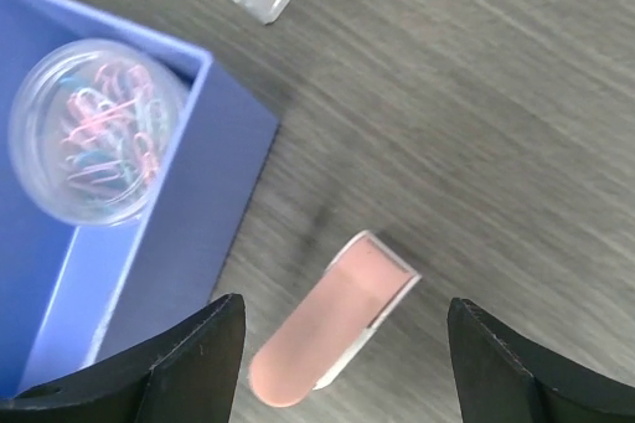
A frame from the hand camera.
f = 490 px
Please say if the blue bin located at (56, 295) is on the left or right of the tool. Reply in plain English.
Should be left.
gripper pushed 8 centimetres where it points... still short of the blue bin located at (56, 295)?
no
